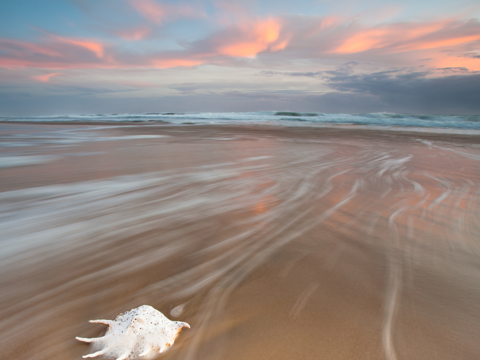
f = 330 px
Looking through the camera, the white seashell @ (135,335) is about 19 in away.
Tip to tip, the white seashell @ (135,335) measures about 6 in.
